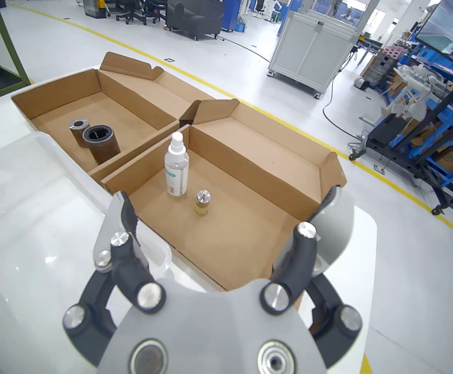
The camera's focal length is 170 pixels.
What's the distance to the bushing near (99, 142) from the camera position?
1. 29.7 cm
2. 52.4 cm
1.

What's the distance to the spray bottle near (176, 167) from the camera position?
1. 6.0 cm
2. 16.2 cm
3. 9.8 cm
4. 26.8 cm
4.

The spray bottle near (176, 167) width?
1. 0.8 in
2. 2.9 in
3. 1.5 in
3.

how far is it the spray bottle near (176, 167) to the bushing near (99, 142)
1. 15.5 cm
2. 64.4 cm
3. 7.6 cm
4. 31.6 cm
1.

